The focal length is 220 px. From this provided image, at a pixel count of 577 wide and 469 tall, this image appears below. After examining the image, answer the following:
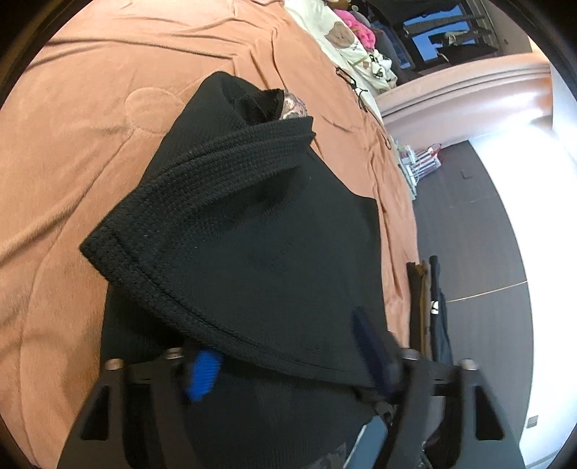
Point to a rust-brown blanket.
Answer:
(90,173)

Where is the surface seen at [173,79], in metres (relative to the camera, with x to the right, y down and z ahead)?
(-0.103, -0.149, 0.132)

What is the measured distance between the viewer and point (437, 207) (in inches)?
55.26

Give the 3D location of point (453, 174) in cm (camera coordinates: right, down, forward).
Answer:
(134.8, -61.5, 137.5)

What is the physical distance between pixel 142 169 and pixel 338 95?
522mm

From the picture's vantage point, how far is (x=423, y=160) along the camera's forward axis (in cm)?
144.1

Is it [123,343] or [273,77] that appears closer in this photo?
[123,343]

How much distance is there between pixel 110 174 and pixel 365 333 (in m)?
0.15

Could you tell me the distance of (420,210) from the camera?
1.49m

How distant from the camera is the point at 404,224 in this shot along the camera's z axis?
60.4 centimetres

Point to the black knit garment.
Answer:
(260, 245)

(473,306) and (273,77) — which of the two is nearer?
(273,77)

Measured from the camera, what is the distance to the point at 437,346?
40.0cm

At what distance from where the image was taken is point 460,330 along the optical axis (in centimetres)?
102.6

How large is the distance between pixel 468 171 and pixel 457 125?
0.40 metres

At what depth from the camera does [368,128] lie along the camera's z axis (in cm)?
54.2

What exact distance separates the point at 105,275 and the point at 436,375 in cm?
11.5

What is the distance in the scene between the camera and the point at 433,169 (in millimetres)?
1475

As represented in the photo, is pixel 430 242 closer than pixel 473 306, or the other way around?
pixel 473 306
